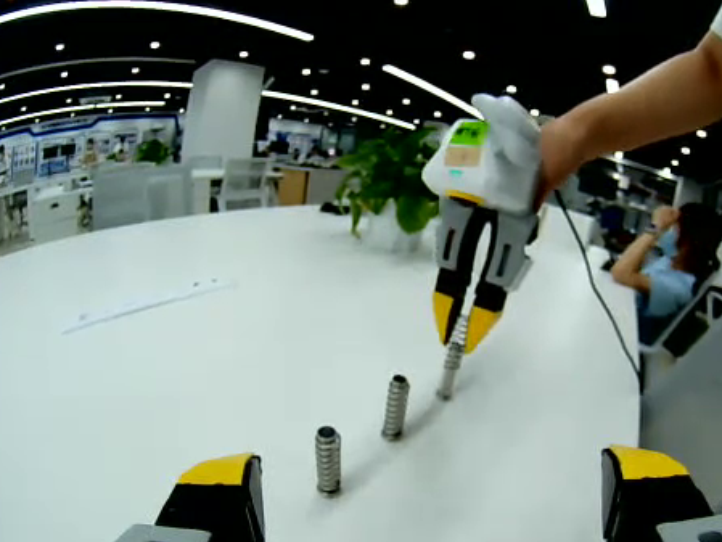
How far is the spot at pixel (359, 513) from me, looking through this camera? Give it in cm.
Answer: 18.4cm.
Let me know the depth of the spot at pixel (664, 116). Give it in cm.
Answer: 18.5cm.
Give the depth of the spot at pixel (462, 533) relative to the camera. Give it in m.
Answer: 0.167m.
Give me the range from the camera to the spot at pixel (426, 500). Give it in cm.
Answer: 19.5cm.
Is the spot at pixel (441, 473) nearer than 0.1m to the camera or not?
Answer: No.
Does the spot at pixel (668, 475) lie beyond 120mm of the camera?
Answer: No.
